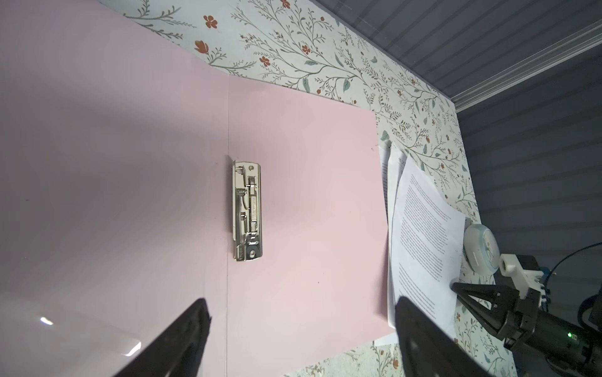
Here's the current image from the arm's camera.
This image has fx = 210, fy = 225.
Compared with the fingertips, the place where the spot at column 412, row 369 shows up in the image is lower.
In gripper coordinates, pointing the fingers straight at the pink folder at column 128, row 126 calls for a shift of 6.0in left and 2.0in up.
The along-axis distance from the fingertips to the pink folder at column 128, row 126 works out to 5.2in.
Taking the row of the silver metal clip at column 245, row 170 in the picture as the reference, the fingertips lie below it.
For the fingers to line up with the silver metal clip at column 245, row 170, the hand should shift 2.3in left.
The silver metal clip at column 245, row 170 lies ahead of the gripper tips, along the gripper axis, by 6.2in.
